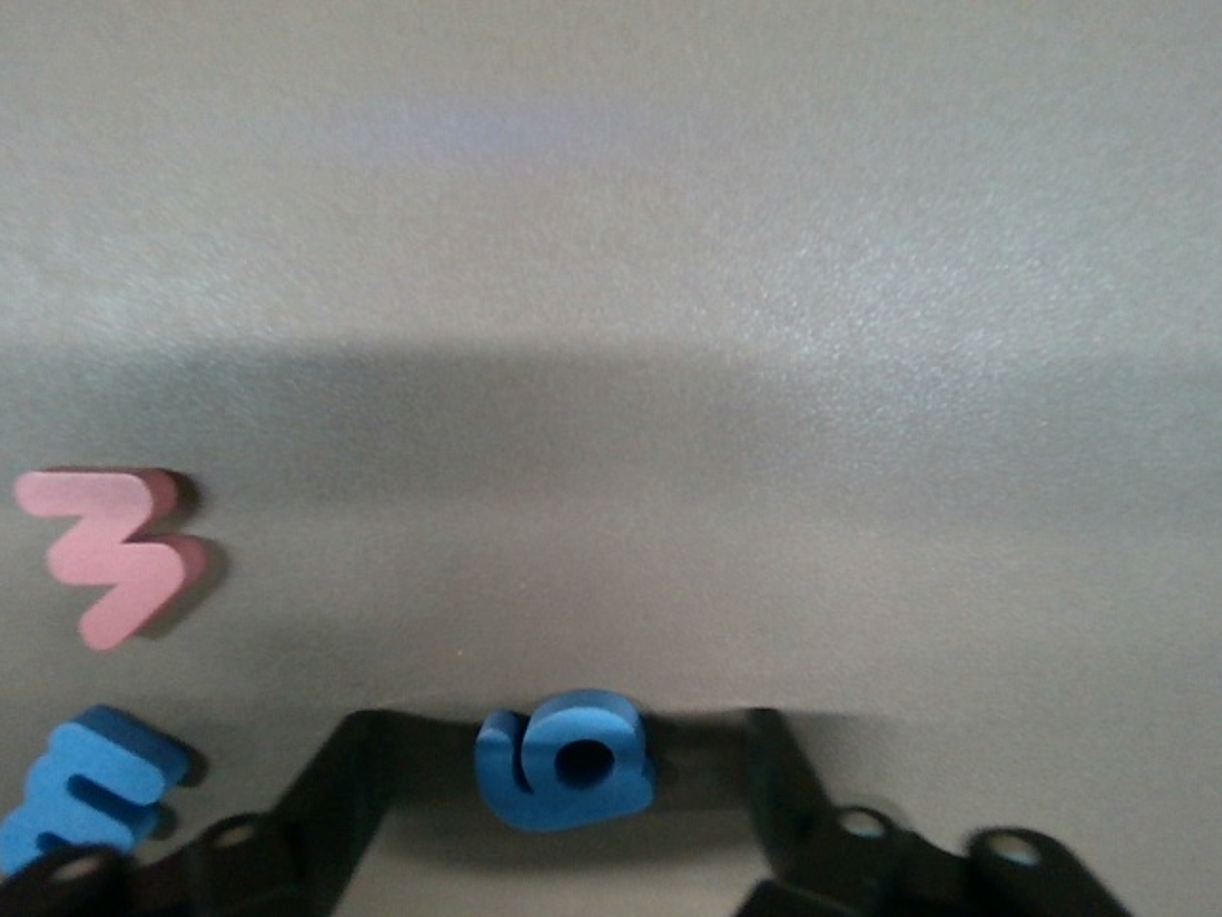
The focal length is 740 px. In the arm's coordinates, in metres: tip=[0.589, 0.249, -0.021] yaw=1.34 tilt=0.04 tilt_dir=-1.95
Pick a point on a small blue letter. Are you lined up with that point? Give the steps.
Small blue letter: at (568, 763)
Going straight down, the gripper lands at: (566, 730)
Gap right in the picture ≈ 0.002 m
Gap up in the picture ≈ 0.004 m
Picture right, in the arm's axes = (cos(yaw), sin(yaw)) = (cos(1.34), sin(1.34)) = (0.229, 0.973)
Picture up, in the arm's axes = (-sin(yaw), cos(yaw)) = (-0.973, 0.229)
Move = gap right × picture right + gap up × picture up = 0.002 × (0.229, 0.973) + 0.004 × (-0.973, 0.229) = (-0.003, 0.003) m
Goal = tip + move = (0.589, 0.249) + (-0.003, 0.003) = (0.586, 0.252) m
Length of the move = √((-0.003)² + 0.003²) = 0.004 m
Lined up (within 0.02 m)? 0.004 < 0.02, so yes
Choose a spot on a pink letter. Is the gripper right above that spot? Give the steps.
Pink letter: at (115, 551)
Going straight down, the gripper lands at: (566, 730)
Gap right in the picture ≈ -0.081 m
Gap up in the picture ≈ 0.048 m
Picture right, in the arm's axes = (cos(yaw), sin(yaw)) = (cos(1.34), sin(1.34)) = (0.229, 0.973)
Picture up, in the arm's axes = (-sin(yaw), cos(yaw)) = (-0.973, 0.229)
Move = gap right × picture right + gap up × picture up = -0.081 × (0.229, 0.973) + 0.048 × (-0.973, 0.229) = (-0.065, -0.068) m
Goal = tip + move = (0.589, 0.249) + (-0.065, -0.068) = (0.524, 0.181) m
Length of the move = √((-0.065)² + (-0.068)²) = 0.094 m
Lined up (within 0.02 m)? 0.094 ≥ 0.02, so no
